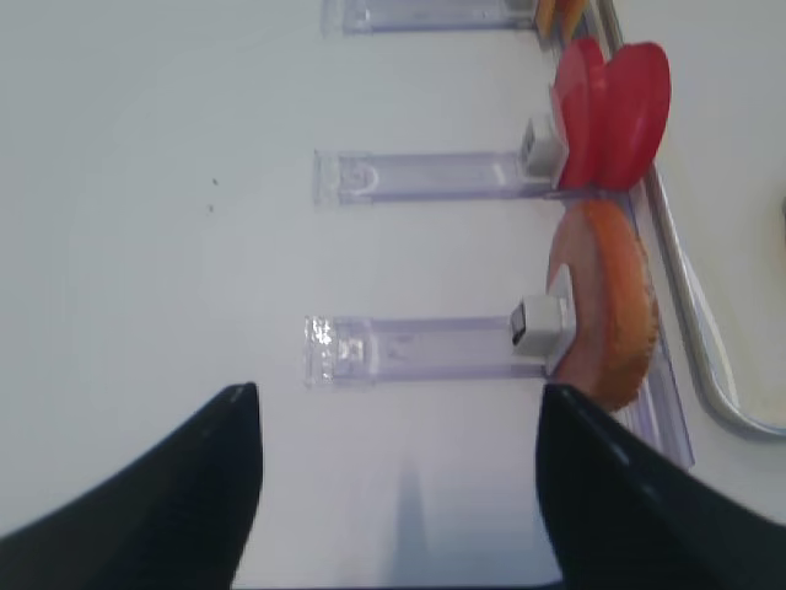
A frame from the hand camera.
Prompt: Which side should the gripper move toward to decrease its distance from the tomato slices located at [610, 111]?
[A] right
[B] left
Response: [A]

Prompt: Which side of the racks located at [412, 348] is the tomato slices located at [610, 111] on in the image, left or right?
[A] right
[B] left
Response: [A]

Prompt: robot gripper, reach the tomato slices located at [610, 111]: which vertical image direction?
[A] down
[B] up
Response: [B]

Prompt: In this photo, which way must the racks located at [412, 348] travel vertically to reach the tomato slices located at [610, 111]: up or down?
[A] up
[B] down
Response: [A]

